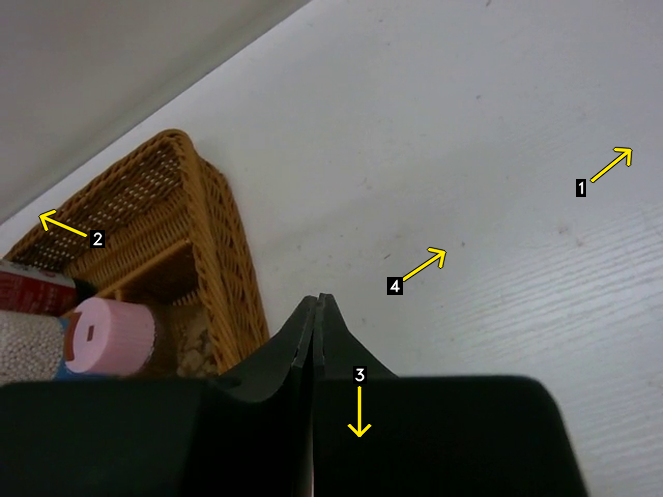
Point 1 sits 24.8 centimetres from the camera.
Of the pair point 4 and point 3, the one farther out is point 4.
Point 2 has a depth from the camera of 55.5 centimetres.
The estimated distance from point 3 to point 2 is 66.4 centimetres.
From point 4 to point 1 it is 12.7 centimetres.
